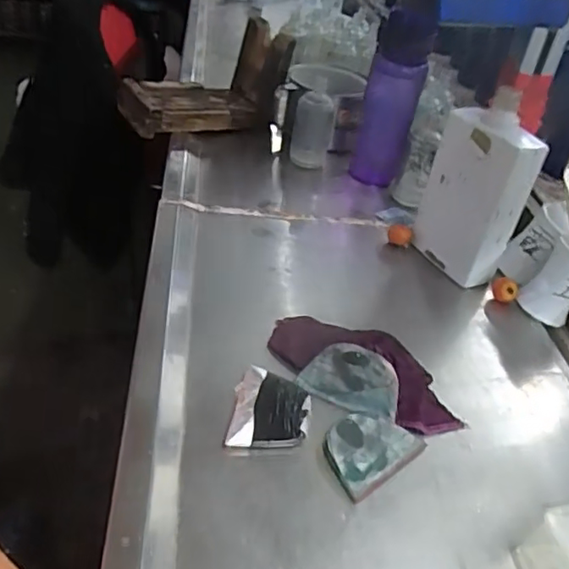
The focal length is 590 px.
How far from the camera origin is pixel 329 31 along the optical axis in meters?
1.123

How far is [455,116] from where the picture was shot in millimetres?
635

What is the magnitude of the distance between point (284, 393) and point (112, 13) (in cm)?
119.8

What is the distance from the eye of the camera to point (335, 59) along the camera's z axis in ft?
3.450

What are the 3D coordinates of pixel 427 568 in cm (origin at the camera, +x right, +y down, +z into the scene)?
(9.7, 19.4, 40.2)

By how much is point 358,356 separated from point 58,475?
75.3 cm

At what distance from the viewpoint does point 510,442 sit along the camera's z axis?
1.644 ft

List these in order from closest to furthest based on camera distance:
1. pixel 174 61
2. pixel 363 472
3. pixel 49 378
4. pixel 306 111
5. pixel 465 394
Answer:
pixel 363 472 → pixel 465 394 → pixel 306 111 → pixel 49 378 → pixel 174 61

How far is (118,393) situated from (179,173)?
0.489 meters

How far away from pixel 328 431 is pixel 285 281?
0.690ft

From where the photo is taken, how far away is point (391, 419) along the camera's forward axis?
0.484 metres

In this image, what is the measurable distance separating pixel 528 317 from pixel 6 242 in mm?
1504

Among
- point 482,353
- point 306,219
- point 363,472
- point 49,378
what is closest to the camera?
point 363,472

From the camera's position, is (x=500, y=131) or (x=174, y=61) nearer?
(x=500, y=131)

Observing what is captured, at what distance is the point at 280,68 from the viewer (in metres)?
0.903

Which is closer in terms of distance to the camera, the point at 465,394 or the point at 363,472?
the point at 363,472

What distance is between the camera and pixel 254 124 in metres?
0.922

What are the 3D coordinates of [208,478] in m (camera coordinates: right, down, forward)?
(-0.055, 0.141, 0.428)

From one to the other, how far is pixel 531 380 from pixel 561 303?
0.110m

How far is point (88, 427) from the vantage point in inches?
42.56

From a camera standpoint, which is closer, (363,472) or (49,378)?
(363,472)

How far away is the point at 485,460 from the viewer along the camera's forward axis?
48.2 centimetres

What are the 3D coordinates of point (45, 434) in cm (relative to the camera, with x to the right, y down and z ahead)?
(-43.8, 27.6, 108.8)
